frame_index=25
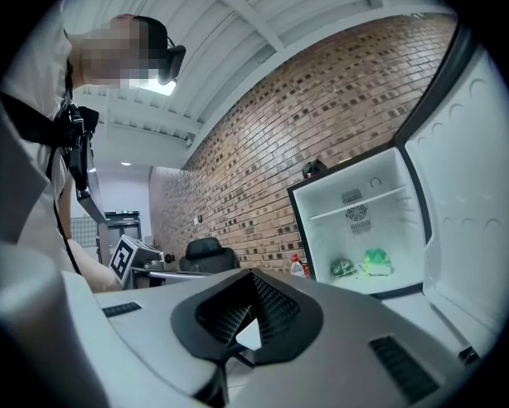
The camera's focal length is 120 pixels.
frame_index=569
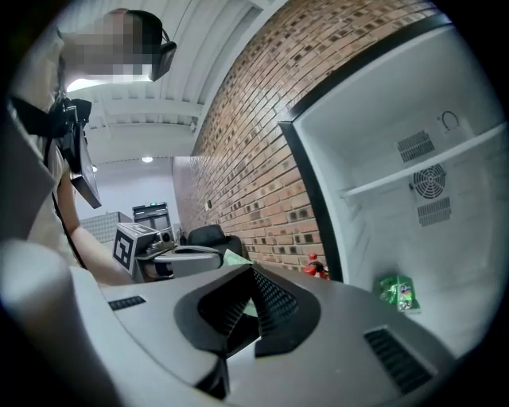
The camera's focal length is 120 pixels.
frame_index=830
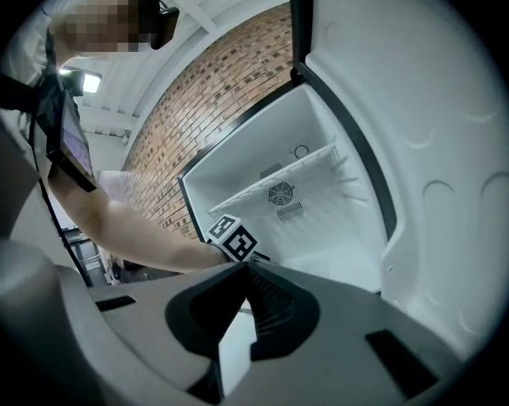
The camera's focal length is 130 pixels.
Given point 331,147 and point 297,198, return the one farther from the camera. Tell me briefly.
Looks like point 297,198.
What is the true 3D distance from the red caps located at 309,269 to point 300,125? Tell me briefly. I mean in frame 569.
Roughly 12.4 in in a straight line.
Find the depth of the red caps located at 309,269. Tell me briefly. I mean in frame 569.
10.5 in from the camera.
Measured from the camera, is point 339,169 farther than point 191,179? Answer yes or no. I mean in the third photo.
no
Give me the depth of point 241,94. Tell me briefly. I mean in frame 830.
Roughly 21.9 in from the viewpoint.
